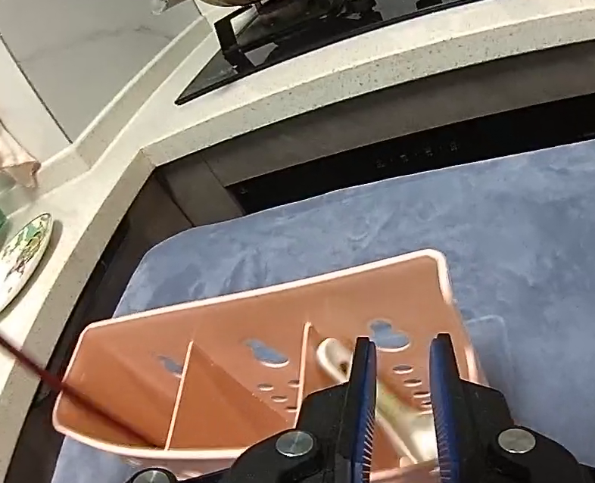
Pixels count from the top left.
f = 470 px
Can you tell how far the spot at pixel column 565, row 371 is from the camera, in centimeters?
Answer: 22.8 cm
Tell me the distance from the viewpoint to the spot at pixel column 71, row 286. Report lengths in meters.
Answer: 0.536 m
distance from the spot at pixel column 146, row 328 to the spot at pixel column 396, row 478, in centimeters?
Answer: 13.3 cm
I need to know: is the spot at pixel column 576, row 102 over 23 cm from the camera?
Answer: yes
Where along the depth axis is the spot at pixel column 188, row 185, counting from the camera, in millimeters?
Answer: 732 mm
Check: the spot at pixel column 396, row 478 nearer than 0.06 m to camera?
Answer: no
